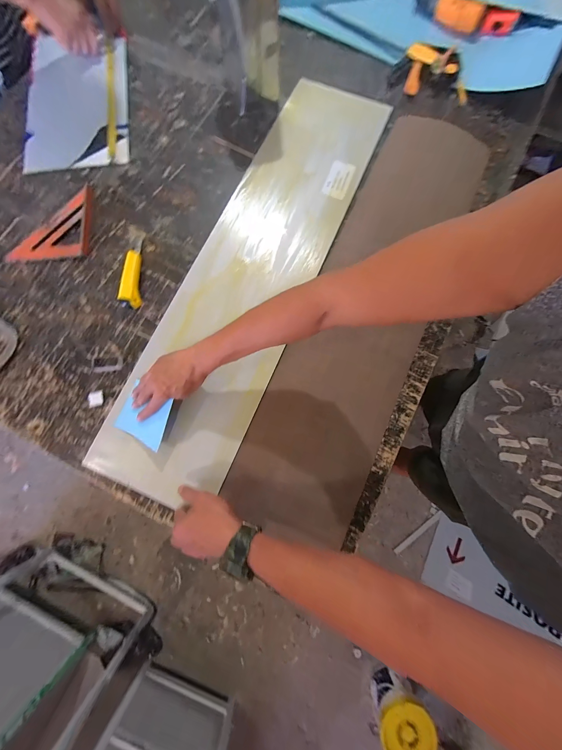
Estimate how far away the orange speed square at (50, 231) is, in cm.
58.2
